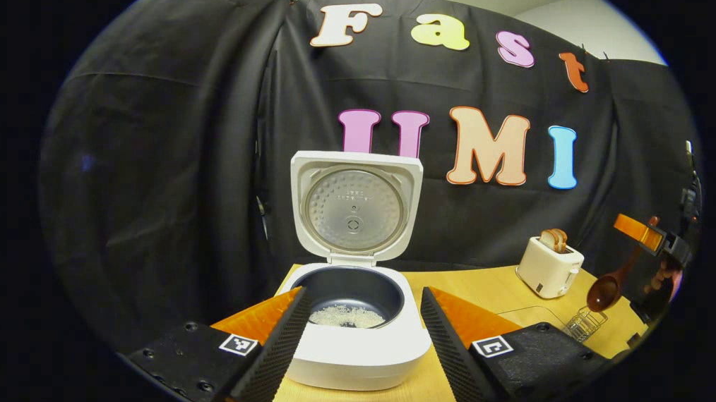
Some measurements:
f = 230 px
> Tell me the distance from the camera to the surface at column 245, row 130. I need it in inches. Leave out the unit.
25
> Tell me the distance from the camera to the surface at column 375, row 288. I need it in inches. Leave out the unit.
17
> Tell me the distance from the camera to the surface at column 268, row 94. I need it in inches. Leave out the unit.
27
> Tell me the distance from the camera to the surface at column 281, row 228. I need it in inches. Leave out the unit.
31
